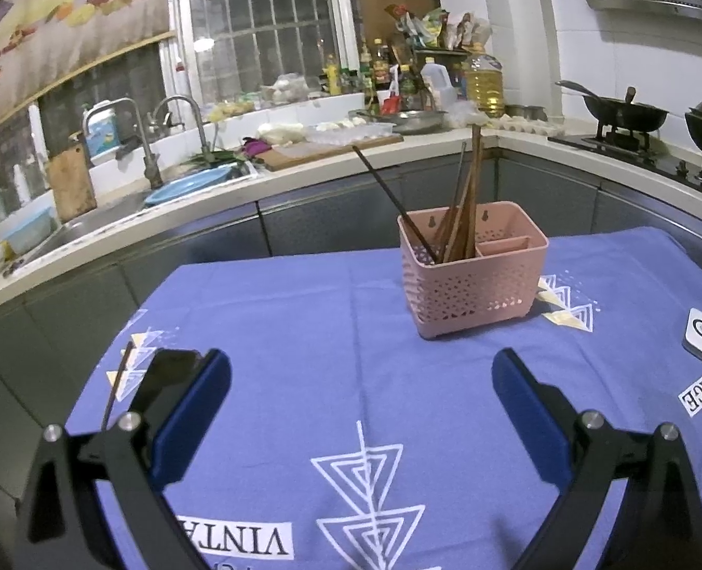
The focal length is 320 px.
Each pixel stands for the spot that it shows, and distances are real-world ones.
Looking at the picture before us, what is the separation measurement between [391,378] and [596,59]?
1.36 m

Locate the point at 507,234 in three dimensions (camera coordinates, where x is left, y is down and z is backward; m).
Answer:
(-0.211, -0.067, -0.394)

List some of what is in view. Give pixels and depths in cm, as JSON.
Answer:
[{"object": "table", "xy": [262, 313], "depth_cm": 44.7}]

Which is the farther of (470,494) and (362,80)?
(362,80)

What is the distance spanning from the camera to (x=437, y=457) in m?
0.25

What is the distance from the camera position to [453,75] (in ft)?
3.36

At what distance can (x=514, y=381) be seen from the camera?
90mm

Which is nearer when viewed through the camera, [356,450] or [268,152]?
[356,450]

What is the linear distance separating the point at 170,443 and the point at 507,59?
150.1 centimetres

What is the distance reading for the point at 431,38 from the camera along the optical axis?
37.49 inches

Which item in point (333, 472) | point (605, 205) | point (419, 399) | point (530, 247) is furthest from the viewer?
point (605, 205)

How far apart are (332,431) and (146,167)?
38.59 inches

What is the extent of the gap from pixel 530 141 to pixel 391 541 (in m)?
0.96

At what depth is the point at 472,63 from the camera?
91.1 cm

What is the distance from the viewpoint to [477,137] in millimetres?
322

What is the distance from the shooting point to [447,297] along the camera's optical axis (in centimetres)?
33.1

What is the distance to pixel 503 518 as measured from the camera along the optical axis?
188 millimetres

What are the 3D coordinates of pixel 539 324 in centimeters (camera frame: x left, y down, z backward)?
(-23.6, 5.3, -35.2)
